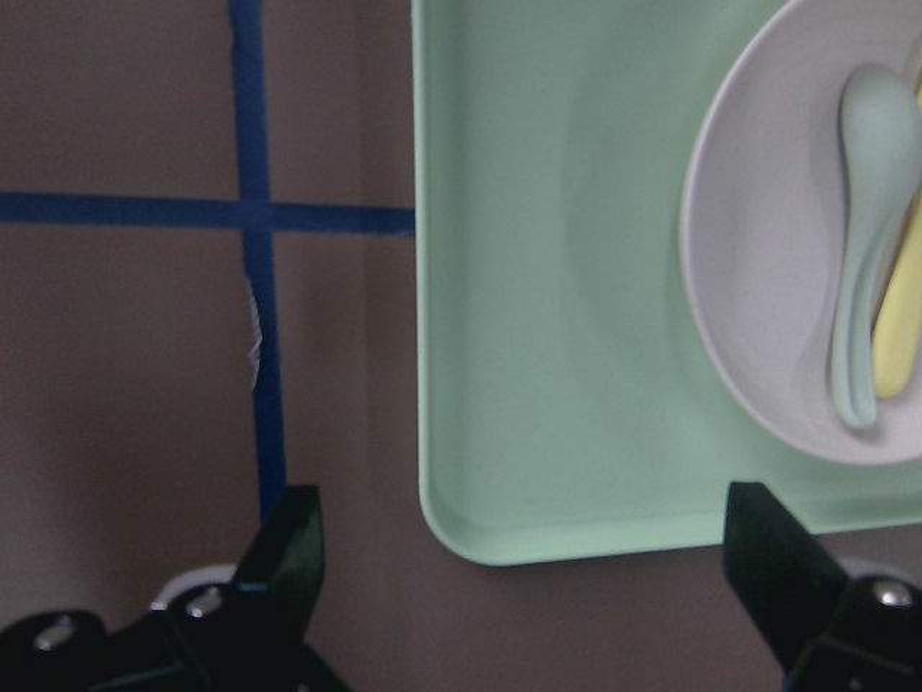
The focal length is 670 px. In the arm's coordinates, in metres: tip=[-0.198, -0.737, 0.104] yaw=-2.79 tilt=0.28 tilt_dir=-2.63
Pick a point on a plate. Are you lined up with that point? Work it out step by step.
Plate: pixel (767, 191)
Where the gripper would land: (436, 406)
Gap right in the image ≈ 0.129 m
Gap up in the image ≈ 0.078 m
Image right, in the arm's axes = (cos(yaw), sin(yaw)) = (cos(-2.79), sin(-2.79)) = (-0.939, -0.344)
Image up, in the arm's axes = (-sin(yaw), cos(yaw)) = (0.344, -0.939)
Move = gap right × image right + gap up × image up = 0.129 × (-0.939, -0.344) + 0.078 × (0.344, -0.939) = (-0.094, -0.118) m
Target = tip + move = (-0.198, -0.737) + (-0.094, -0.118) = (-0.292, -0.855) m
Length of the move = √((-0.094)² + (-0.118)²) = 0.151 m
Lined up (within 0.02 m)? 0.151 ≥ 0.02, so no
